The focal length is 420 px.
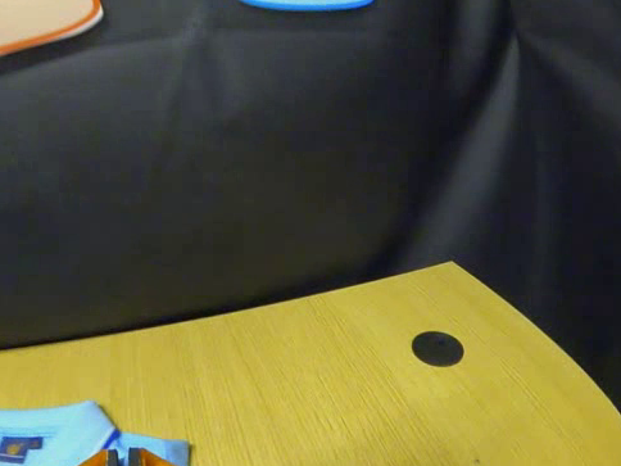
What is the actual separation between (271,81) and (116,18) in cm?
15.3

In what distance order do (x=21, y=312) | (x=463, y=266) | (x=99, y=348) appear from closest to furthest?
(x=21, y=312) < (x=99, y=348) < (x=463, y=266)

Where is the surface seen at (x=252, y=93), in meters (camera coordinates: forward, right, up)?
(0.361, -0.043, 0.145)

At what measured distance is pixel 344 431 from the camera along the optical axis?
28.7 centimetres

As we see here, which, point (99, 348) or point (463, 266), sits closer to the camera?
point (99, 348)

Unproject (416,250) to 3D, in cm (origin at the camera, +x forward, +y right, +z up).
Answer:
(56.1, 15.1, -2.3)

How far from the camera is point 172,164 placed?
345mm

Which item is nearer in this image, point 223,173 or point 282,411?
point 282,411

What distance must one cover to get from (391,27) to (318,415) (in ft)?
1.48

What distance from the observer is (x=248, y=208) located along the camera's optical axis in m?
0.40

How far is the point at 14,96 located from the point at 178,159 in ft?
0.51

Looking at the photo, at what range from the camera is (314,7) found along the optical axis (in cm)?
36.6

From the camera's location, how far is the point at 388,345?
15.31 inches

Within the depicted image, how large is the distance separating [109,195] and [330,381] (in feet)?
0.88

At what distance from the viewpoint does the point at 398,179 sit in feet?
1.61

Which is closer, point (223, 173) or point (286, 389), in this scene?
point (286, 389)

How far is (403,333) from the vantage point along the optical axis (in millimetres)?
408

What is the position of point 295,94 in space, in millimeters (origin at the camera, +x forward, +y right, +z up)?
(383, -3, 150)

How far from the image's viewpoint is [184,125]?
0.34 m

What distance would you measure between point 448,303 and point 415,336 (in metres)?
0.09

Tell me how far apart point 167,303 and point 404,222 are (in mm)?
315

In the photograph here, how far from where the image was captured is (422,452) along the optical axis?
0.27 meters

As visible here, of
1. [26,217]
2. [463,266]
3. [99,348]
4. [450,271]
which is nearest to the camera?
[26,217]
